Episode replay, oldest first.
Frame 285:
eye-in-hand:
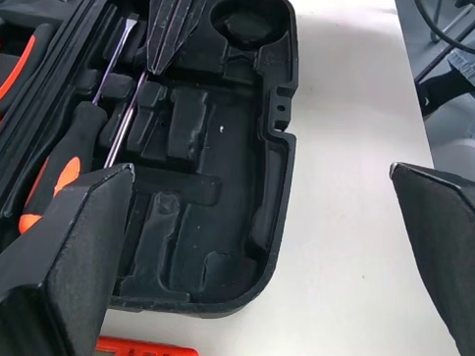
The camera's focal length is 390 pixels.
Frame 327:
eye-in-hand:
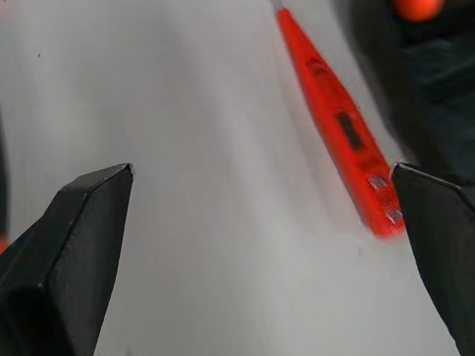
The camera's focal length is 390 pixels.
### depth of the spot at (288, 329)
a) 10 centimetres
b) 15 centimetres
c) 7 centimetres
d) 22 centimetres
b

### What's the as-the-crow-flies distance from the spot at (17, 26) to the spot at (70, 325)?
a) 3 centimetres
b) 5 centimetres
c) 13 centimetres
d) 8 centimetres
c

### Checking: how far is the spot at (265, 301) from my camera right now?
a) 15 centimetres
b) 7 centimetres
a

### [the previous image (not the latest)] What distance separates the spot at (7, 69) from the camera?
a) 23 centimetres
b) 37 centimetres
a

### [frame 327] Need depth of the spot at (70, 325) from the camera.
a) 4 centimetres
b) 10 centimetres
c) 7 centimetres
c

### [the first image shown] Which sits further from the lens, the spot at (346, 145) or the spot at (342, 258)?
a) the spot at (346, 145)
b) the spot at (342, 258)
a

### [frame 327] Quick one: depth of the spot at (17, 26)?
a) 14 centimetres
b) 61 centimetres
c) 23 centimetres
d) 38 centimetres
a

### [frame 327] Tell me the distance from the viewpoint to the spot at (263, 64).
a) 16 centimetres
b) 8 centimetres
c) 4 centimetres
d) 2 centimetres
a

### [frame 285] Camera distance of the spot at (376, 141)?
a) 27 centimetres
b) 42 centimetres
a

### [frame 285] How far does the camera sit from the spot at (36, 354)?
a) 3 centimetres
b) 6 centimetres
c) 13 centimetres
b

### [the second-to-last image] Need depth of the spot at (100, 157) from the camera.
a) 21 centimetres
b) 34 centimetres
a

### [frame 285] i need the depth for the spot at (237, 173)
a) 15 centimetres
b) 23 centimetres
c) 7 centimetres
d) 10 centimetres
b

